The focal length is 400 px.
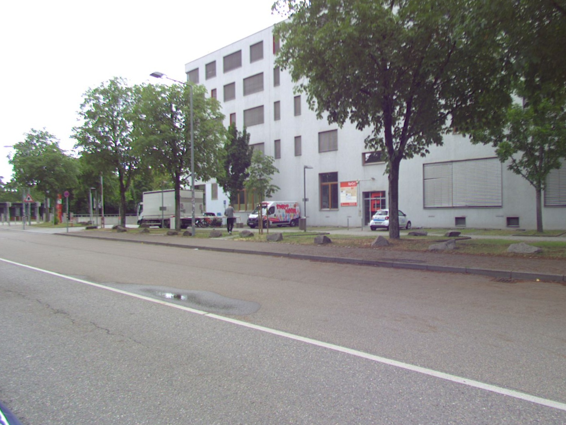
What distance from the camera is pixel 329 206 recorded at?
3730 cm

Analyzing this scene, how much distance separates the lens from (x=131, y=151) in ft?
99.8

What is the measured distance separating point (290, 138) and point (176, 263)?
29.5 metres

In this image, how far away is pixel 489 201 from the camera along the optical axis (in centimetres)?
2707

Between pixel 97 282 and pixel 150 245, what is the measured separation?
10.9m

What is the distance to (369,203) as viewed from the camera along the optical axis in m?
37.9

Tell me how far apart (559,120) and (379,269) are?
64.1ft

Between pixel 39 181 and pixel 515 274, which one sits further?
pixel 39 181

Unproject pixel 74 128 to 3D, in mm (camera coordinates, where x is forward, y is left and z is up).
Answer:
(30067, 14732, 5774)

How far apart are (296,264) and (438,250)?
4578 millimetres

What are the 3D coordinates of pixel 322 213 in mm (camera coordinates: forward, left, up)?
(37729, -3753, -134)

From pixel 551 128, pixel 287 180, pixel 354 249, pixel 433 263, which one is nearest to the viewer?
pixel 433 263

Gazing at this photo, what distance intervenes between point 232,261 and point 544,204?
21.9 m

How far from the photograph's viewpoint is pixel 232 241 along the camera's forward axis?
19718mm

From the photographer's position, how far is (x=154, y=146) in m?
25.1

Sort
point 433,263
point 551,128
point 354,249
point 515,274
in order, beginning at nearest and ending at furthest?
1. point 515,274
2. point 433,263
3. point 354,249
4. point 551,128

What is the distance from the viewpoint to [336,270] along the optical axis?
10336 millimetres

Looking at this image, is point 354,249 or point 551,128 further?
point 551,128

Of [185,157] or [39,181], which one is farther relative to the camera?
[39,181]

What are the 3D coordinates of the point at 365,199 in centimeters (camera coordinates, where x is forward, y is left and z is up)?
(3456, -723, 108)

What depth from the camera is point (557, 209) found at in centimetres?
2406

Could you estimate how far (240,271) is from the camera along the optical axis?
419 inches

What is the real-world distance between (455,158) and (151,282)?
25.4 m
